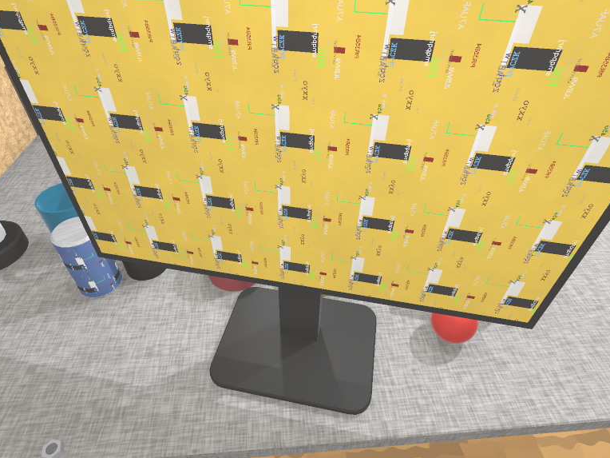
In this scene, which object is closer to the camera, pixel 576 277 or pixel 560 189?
pixel 560 189

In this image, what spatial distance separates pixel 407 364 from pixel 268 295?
0.231m

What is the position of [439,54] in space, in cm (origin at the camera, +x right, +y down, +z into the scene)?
(9.5, -12.3, 27.0)

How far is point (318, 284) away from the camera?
0.459 meters

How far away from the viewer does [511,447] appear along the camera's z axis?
3.752 feet

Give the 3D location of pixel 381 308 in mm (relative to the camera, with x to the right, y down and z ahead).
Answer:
(121, 127, 613)

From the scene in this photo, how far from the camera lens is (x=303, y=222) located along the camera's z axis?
39.9cm

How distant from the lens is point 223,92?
1.050ft

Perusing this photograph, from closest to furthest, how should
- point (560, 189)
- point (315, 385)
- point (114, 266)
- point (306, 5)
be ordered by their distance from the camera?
1. point (306, 5)
2. point (560, 189)
3. point (315, 385)
4. point (114, 266)

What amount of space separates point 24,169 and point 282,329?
0.757 metres

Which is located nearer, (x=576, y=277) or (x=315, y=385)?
(x=315, y=385)

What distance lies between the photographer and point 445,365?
543mm

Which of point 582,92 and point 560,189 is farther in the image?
point 560,189

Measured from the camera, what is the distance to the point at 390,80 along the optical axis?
288 mm

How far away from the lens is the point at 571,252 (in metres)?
0.359

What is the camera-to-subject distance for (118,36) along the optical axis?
0.305 meters

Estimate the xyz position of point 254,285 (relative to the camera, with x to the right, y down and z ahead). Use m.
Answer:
(-0.085, 0.095, 0.643)

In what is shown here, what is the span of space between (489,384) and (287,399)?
10.79 inches

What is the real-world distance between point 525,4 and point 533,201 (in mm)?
159

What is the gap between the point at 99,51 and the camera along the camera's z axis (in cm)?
31.7

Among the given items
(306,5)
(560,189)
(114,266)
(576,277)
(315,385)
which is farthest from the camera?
(576,277)

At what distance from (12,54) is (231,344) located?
0.414 metres

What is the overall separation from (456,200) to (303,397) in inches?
12.44
